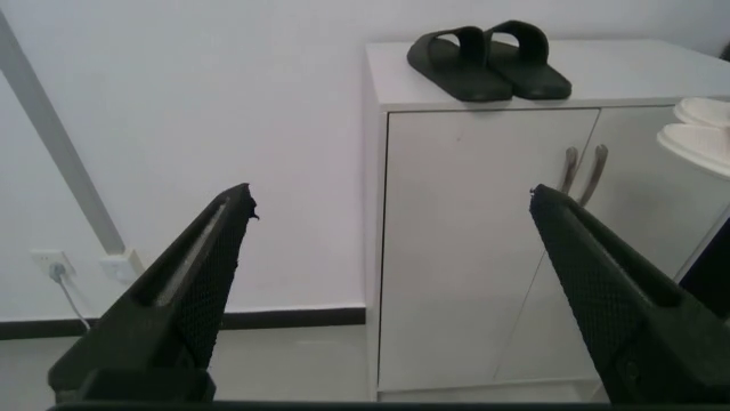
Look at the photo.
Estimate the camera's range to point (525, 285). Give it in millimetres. 517 millimetres
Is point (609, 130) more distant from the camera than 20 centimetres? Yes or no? yes
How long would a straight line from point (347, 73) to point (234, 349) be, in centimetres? 64.3 centimetres
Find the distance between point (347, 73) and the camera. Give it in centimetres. 56.2 centimetres
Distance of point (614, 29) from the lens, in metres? 0.565 metres
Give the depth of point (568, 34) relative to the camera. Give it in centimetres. 56.2 centimetres
